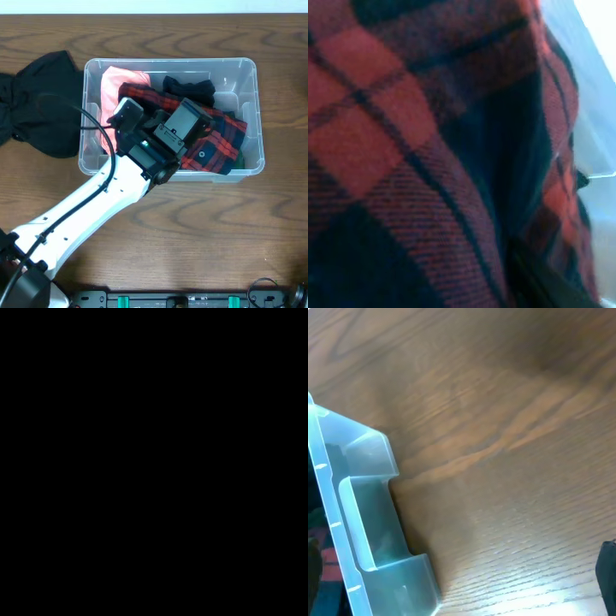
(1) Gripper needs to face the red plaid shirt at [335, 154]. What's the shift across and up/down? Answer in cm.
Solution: left by 2.1 / up by 4.7
